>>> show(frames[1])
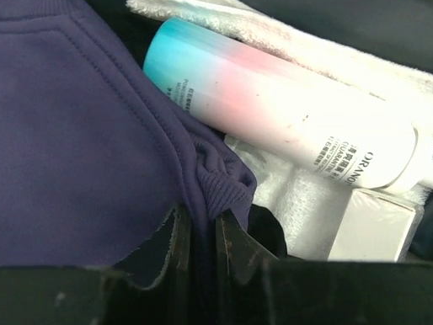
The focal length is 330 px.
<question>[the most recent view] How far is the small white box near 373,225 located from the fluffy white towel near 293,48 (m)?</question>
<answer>0.089</answer>
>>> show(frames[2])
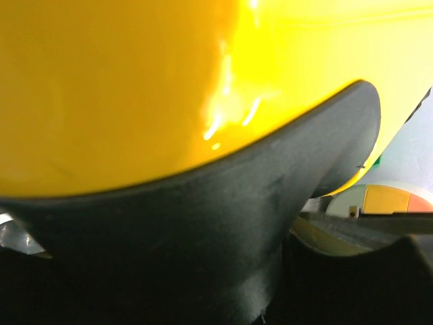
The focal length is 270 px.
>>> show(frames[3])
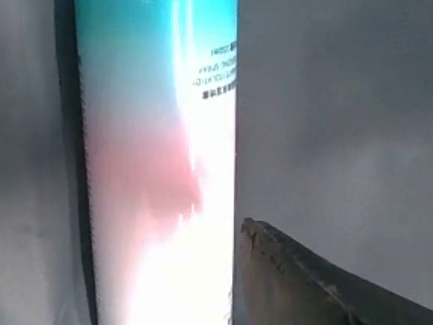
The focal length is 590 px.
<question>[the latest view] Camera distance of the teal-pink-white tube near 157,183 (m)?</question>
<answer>0.159</answer>
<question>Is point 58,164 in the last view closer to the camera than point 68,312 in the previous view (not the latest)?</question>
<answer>No</answer>
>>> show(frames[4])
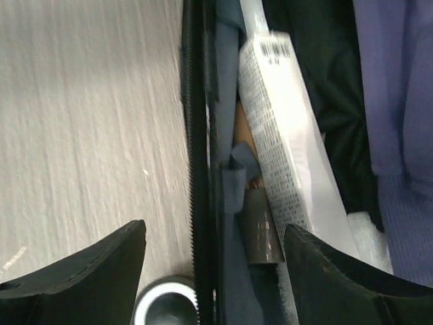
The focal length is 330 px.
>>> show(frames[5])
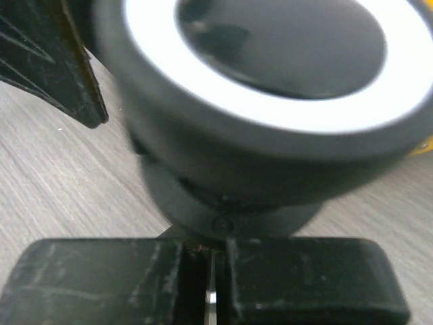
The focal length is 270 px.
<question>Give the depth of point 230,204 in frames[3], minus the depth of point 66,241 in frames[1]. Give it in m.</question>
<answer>0.023</answer>
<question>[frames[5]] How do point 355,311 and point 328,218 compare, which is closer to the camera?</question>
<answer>point 355,311</answer>
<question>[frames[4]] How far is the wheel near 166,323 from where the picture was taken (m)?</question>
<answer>0.218</answer>
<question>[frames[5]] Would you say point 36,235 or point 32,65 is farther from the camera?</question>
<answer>point 36,235</answer>
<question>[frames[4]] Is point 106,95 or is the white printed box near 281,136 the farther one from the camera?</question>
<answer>point 106,95</answer>
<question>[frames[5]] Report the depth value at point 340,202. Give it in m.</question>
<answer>0.261</answer>
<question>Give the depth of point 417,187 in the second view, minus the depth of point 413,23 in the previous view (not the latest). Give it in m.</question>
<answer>0.496</answer>
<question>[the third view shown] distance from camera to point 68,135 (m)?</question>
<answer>0.173</answer>
